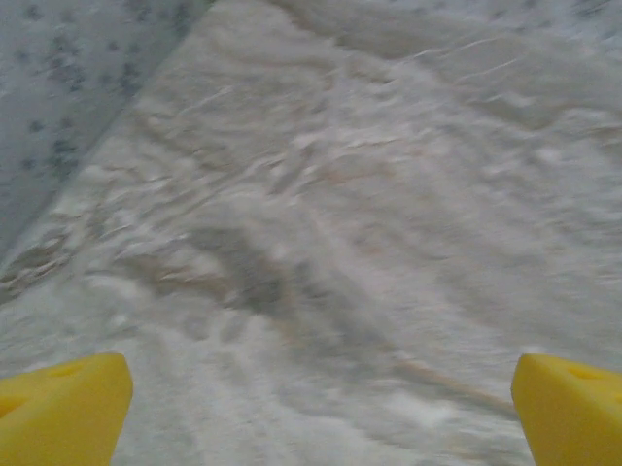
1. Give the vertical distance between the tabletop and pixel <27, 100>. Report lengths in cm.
Roughly 3 cm
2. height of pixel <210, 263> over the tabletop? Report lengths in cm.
Roughly 0 cm
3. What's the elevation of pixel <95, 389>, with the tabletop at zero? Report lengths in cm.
Roughly 16 cm
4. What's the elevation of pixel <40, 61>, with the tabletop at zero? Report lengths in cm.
Roughly 5 cm
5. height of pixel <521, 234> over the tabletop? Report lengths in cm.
Roughly 0 cm
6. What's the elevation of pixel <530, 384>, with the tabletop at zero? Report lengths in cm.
Roughly 15 cm
